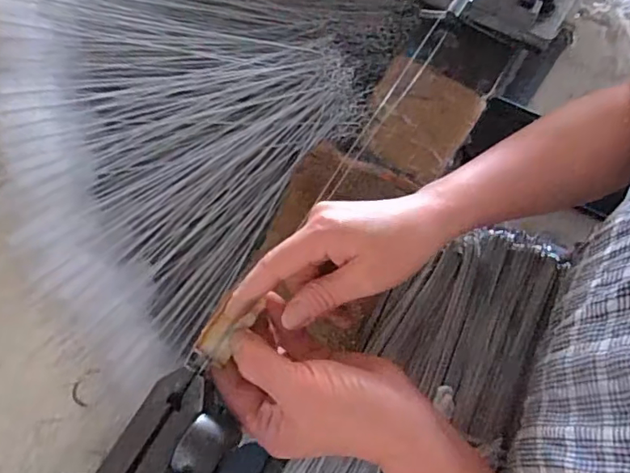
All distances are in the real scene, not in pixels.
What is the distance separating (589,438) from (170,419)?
0.739 ft

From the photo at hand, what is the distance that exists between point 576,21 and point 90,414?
0.621 meters

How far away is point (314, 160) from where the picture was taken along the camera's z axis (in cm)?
46.3

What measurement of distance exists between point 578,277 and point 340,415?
0.555 ft

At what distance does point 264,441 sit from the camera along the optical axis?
31.2 cm

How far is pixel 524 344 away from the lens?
1.363 ft

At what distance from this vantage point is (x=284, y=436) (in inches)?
12.07

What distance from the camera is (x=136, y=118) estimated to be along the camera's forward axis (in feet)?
1.442

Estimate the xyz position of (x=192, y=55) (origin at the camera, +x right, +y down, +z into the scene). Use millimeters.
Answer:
(-112, -165, 482)

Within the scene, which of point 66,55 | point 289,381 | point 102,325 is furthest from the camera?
point 66,55

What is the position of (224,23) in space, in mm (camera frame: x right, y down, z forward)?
(-90, -212, 526)

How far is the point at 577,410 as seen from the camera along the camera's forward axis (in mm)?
269

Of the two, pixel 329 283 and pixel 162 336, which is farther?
pixel 162 336

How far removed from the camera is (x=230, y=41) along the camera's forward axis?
0.506 metres

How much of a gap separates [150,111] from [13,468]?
0.325 metres

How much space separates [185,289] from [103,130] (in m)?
0.144

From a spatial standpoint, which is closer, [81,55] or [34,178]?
[34,178]

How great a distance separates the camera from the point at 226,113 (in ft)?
1.514

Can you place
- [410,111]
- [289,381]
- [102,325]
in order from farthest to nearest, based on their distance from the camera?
[410,111], [102,325], [289,381]

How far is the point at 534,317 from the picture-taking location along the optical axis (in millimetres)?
423

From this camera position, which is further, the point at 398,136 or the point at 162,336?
the point at 398,136

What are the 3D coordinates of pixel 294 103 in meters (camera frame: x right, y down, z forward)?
(-0.018, -0.120, 0.474)

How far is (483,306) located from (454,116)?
185 millimetres
